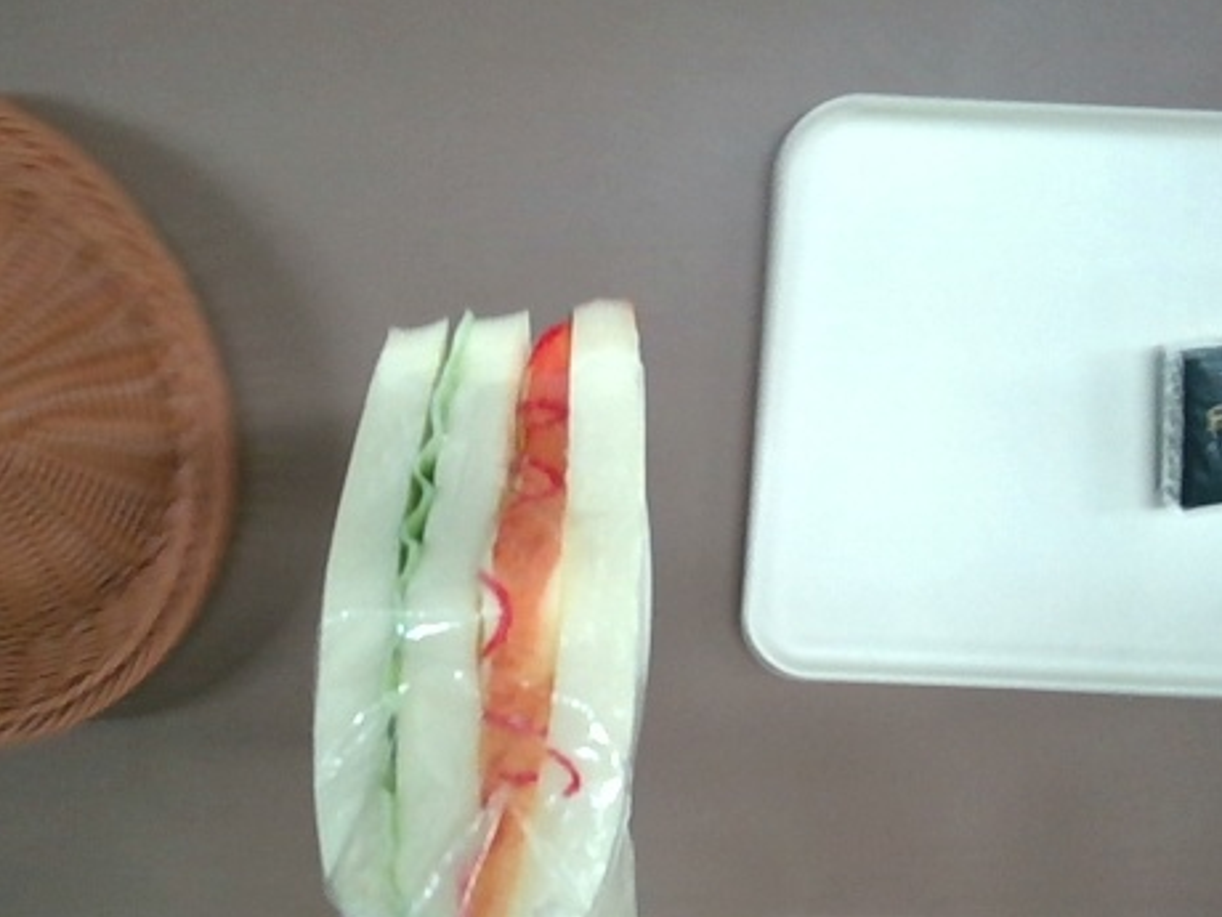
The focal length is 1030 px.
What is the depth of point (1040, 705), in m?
0.524
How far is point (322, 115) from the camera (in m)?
0.461
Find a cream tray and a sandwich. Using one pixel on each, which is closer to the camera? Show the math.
Cream tray: at (992, 431), depth ≈ 48.8 cm
Sandwich: at (490, 671), depth ≈ 13.8 cm
Depths: 13.8 < 48.8
Closer to the camera: sandwich
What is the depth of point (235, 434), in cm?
49.5
